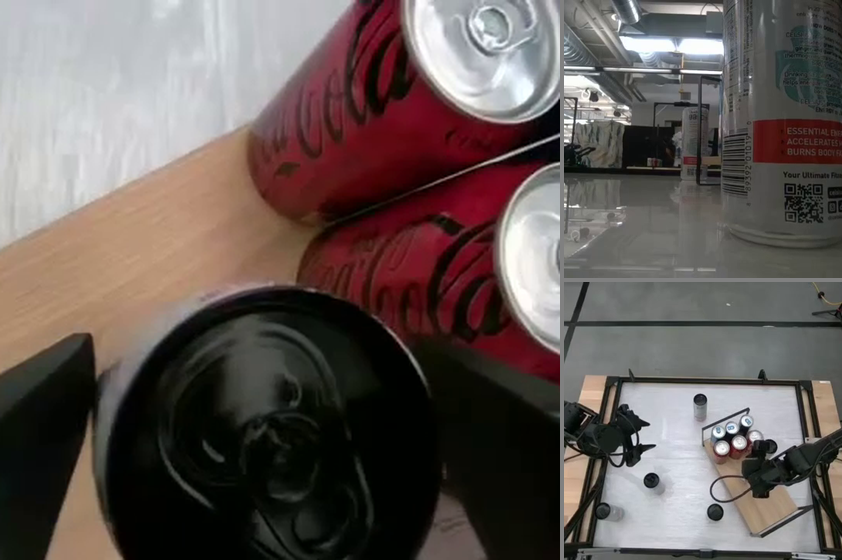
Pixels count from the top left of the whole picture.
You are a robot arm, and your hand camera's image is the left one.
<question>How far left or right should I steer the arm to line up with the shelf board located at 24,325 in inches? Answer in JSON. Positive means right.</question>
<answer>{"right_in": -3.5}</answer>
<question>Need depth of the shelf board located at 24,325 from the camera. Report lengths in inches. Answer in JSON.</question>
<answer>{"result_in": 8.5}</answer>
